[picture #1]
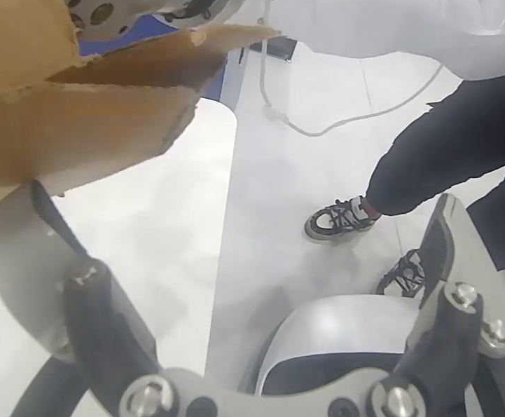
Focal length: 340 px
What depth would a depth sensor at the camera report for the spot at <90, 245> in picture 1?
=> Roughly 0.39 metres
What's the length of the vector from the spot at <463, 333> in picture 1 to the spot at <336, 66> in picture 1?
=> Roughly 2.17 metres
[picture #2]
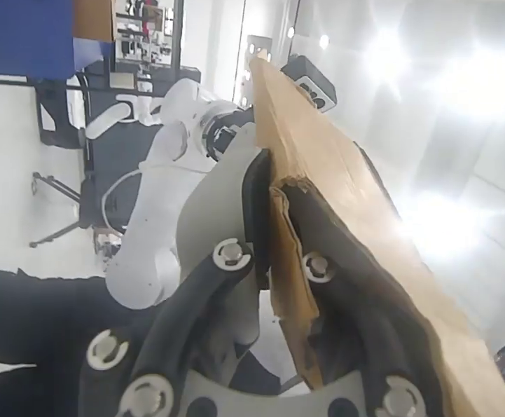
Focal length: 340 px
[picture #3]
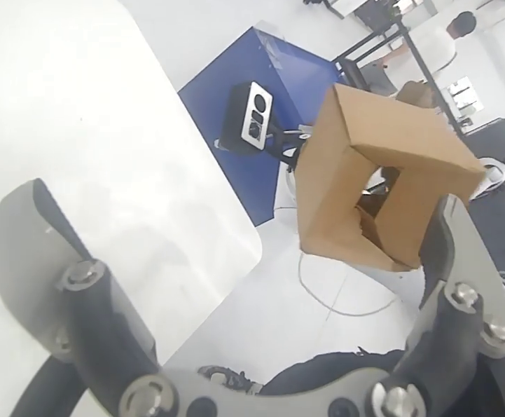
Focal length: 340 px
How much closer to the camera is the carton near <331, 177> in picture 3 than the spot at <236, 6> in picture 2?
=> 6.78 metres
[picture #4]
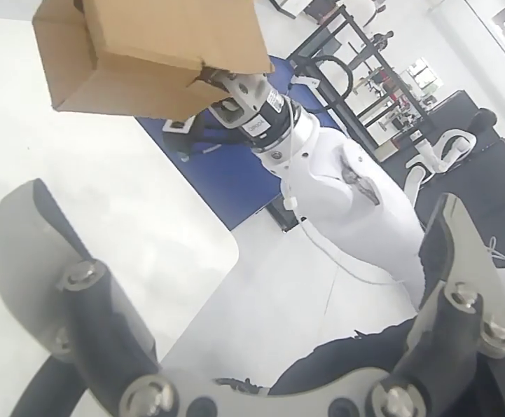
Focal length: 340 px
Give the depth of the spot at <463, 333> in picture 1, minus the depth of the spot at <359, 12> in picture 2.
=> -6.20 metres
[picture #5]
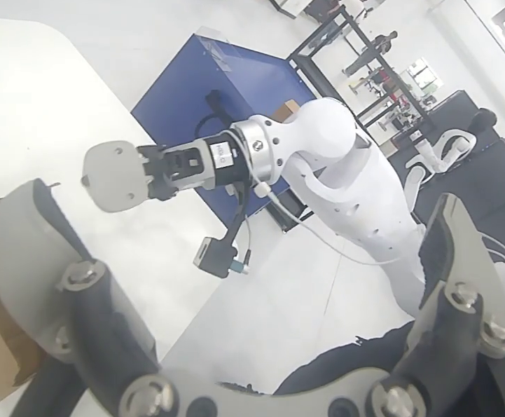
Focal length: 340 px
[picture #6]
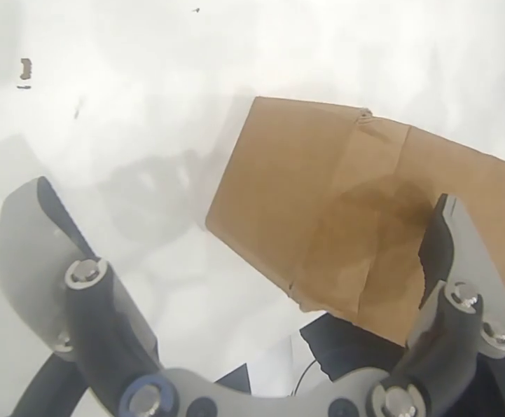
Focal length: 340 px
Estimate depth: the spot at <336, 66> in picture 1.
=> Roughly 1.99 metres
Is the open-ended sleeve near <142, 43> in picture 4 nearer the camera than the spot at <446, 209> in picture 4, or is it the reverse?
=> The spot at <446, 209> in picture 4
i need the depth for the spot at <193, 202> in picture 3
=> Roughly 0.59 metres
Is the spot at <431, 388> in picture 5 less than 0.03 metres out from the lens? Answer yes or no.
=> No
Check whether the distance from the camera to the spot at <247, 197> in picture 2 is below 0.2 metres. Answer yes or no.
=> Yes
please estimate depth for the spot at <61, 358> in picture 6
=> Roughly 0.09 metres
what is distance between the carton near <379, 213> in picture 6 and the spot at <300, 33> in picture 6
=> Roughly 0.12 metres
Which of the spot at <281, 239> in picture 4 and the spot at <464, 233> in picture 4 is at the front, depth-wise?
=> The spot at <464, 233> in picture 4
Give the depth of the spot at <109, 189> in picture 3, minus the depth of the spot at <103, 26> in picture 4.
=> 0.30 metres
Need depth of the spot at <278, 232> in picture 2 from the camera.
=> Roughly 0.11 metres
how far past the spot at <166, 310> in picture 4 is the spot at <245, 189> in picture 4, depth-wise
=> Roughly 0.27 metres
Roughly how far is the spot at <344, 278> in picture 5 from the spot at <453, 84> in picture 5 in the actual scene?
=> Roughly 5.07 metres
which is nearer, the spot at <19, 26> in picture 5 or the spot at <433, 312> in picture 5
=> The spot at <433, 312> in picture 5
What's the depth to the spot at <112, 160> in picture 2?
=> Roughly 4.09 metres
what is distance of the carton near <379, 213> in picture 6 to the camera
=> Roughly 0.13 metres
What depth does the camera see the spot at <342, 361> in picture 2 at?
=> Roughly 0.08 metres
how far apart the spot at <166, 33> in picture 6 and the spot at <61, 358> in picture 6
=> Roughly 0.13 metres
